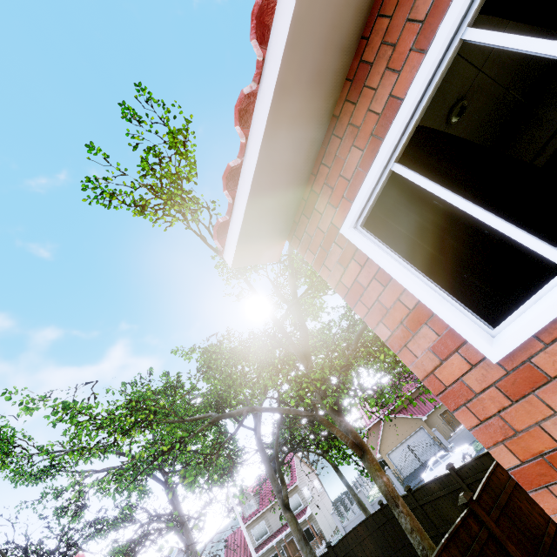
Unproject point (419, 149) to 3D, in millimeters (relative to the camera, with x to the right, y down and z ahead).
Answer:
(996, -915, 1973)

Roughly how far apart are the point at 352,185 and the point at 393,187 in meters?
0.32

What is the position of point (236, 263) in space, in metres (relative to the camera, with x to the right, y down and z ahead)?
(-0.43, -0.16, 2.86)

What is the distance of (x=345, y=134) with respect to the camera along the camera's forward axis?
7.35 ft

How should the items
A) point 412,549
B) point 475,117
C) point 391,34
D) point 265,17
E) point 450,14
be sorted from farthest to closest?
point 412,549, point 475,117, point 265,17, point 391,34, point 450,14

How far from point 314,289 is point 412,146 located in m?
8.47

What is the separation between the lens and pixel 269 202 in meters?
2.56

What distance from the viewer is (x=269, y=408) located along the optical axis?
31.0 feet

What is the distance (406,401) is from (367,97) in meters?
42.8

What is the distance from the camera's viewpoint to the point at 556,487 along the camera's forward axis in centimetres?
150

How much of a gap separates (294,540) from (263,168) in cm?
4107

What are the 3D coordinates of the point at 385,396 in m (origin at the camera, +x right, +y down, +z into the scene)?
(2.49, 2.75, 6.50)

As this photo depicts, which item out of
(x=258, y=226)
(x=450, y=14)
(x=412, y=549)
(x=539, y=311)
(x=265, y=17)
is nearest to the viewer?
(x=539, y=311)

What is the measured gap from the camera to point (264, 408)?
30.8ft

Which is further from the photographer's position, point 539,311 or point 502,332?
point 502,332

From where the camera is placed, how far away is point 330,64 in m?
2.02

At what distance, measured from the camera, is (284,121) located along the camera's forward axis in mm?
2115

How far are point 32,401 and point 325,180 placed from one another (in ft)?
33.5

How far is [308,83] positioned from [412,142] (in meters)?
0.87

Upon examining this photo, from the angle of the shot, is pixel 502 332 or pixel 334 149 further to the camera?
pixel 334 149

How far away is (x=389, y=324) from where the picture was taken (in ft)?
7.14

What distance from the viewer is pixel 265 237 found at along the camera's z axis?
2844 millimetres
